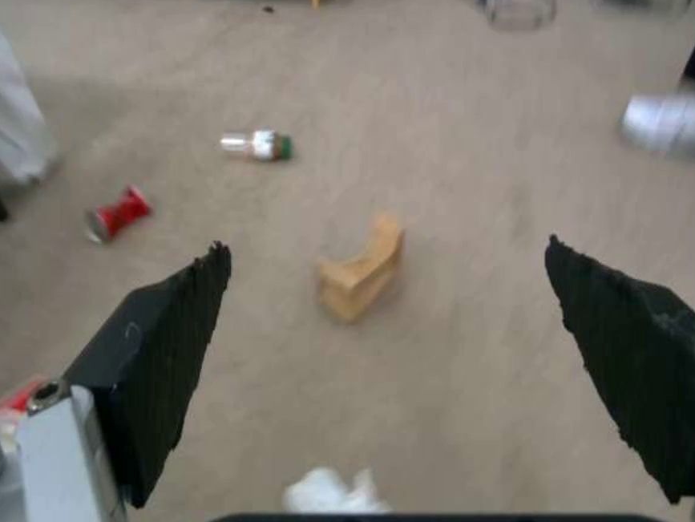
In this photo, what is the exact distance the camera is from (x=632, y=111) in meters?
0.923

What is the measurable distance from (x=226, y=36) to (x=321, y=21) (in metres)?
0.379

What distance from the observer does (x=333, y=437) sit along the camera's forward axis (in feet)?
1.761

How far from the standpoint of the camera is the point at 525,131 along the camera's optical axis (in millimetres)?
997

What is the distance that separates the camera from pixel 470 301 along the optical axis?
2.192 ft

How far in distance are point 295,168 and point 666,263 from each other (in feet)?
2.543

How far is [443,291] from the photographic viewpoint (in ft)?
2.244

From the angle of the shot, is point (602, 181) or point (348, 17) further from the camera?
point (348, 17)

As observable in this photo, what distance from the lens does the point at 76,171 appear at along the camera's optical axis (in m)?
0.977

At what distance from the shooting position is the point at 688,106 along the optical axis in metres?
0.849

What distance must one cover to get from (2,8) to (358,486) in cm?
241.5

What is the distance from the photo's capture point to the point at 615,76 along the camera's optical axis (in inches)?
45.96

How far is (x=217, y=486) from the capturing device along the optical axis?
1.656ft

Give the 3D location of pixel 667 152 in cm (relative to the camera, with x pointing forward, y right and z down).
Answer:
(90.3, 77.2, -19.6)

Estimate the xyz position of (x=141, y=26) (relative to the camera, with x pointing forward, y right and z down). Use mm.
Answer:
(1634, -860, -738)

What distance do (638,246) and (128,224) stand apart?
3.388 ft

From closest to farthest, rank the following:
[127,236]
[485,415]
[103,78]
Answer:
1. [485,415]
2. [127,236]
3. [103,78]

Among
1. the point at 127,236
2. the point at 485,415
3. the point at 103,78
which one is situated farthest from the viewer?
the point at 103,78

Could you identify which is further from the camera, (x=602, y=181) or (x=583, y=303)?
(x=602, y=181)

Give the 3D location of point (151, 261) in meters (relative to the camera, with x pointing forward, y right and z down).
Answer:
(0.768, -0.384, 0.000)

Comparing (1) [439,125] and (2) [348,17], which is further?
(2) [348,17]

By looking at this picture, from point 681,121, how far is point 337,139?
2.630 feet

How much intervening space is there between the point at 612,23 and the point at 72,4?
7.806 ft
